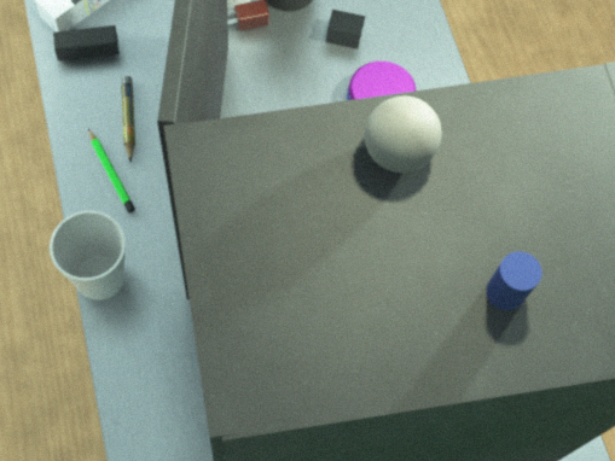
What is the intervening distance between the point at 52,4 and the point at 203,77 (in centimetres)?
39.2

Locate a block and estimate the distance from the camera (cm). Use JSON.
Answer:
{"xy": [86, 42], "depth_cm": 126.9}

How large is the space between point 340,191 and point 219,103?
50.4 centimetres

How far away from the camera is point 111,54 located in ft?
4.252

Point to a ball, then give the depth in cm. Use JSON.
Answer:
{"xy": [402, 134], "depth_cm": 72.3}

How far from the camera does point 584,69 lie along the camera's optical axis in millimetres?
816

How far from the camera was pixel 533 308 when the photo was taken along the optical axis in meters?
0.733

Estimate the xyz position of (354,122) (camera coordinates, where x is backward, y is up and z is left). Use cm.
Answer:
(-78.5, 8.5, -3.7)

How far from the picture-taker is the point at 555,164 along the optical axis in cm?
78.0

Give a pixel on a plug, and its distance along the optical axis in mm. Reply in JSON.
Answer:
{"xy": [250, 15], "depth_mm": 1302}

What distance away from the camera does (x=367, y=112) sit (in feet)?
2.590

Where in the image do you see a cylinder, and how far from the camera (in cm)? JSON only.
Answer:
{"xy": [514, 280], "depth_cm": 69.4}

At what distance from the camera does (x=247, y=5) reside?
1.307 metres

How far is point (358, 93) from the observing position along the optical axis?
49.38 inches

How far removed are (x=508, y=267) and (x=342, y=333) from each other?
0.124m

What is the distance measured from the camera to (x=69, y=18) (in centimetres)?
129.2

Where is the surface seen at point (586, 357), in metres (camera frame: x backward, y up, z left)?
(-0.721, -0.090, -0.197)
